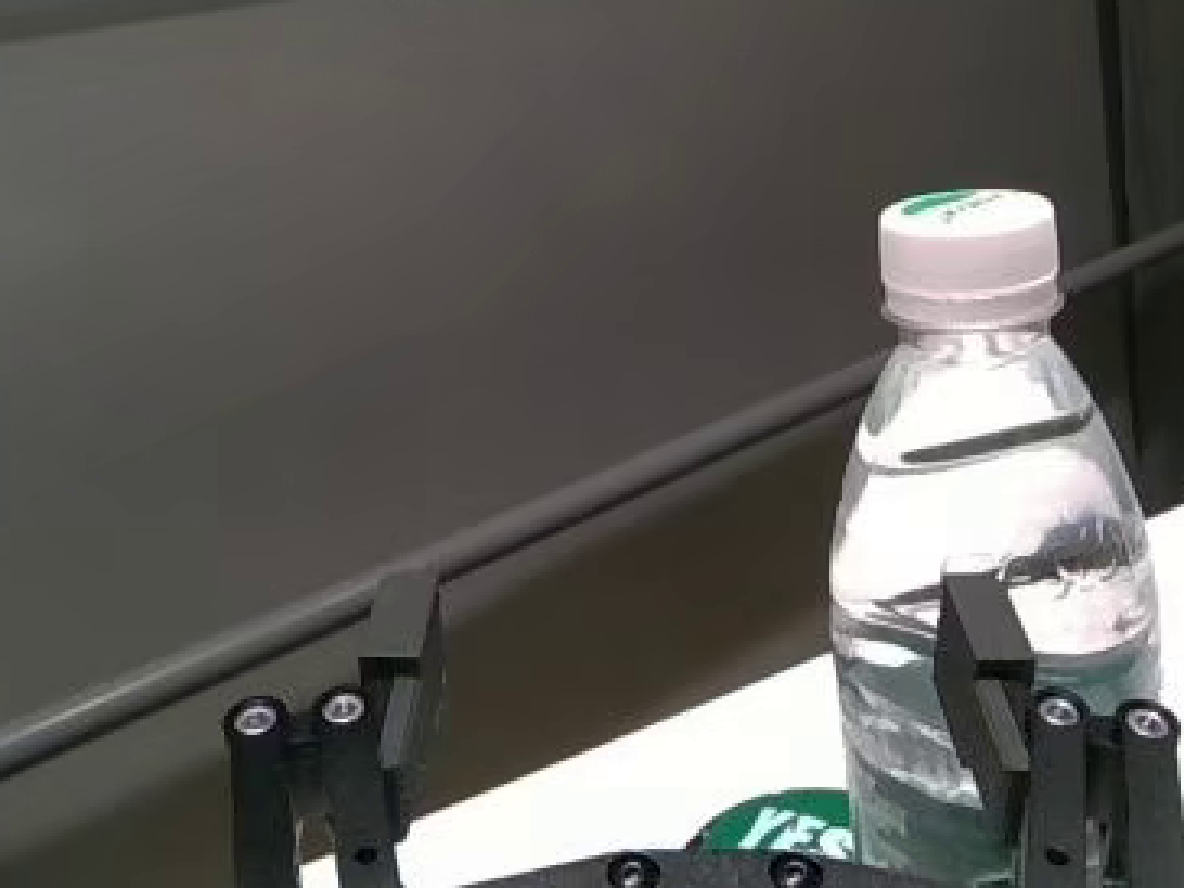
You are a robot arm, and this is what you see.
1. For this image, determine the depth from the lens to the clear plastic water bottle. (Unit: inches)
8.8 inches
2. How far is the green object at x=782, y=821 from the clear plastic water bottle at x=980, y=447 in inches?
6.9 inches
